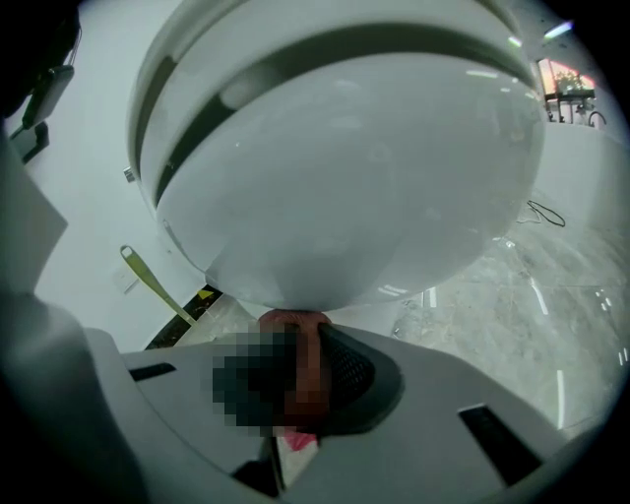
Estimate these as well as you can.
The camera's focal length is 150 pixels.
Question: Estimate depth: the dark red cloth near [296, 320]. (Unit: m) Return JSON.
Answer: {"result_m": 0.107}

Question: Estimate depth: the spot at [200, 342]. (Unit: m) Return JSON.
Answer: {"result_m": 0.439}

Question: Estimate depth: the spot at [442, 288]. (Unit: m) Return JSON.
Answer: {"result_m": 0.338}

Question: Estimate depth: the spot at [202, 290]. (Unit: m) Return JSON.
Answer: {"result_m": 0.572}

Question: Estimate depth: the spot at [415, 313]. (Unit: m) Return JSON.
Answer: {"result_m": 0.319}

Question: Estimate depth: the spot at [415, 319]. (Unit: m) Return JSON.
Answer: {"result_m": 0.308}

